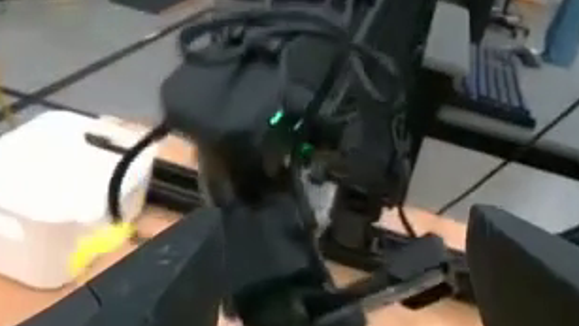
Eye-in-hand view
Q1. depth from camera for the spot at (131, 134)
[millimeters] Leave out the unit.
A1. 708

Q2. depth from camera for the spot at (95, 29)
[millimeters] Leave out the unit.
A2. 3828

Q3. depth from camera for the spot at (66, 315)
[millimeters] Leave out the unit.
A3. 67

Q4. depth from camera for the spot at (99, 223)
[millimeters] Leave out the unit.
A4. 558

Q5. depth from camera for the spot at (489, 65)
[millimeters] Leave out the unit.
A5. 1227

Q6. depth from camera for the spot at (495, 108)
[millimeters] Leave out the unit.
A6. 1024

